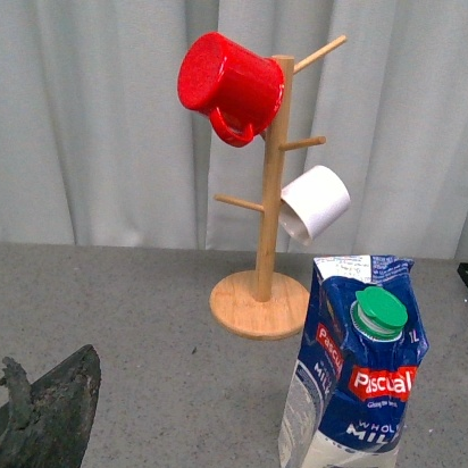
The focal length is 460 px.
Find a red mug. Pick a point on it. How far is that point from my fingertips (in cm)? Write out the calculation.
Where the fingertips would meet: at (289, 362), depth ~ 10.2 cm
Red mug: at (228, 84), depth ~ 37.0 cm
Ahead = object depth - fingertip depth = 37.0 - 10.2 = 26.8 cm
Right of the fingertips ~ -2.2 cm
Down from the fingertips ~ -17.8 cm
Distance = sqrt(ahead**2 + right**2 + down**2) = sqrt(26.8**2 + (-2.2)**2 + (-17.8)**2) = 32.2 cm
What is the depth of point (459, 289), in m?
0.649
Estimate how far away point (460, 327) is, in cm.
57.5
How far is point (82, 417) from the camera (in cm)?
8.9
